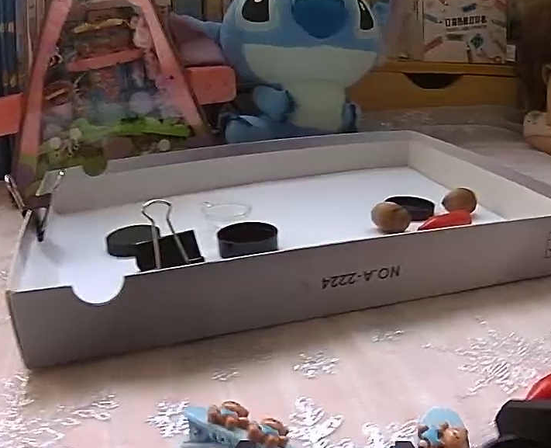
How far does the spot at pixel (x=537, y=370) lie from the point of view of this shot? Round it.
Around 20 centimetres.
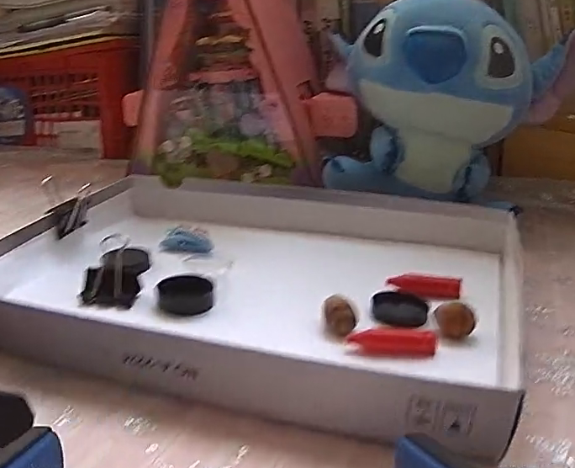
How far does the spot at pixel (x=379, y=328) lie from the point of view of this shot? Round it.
Around 31 centimetres.
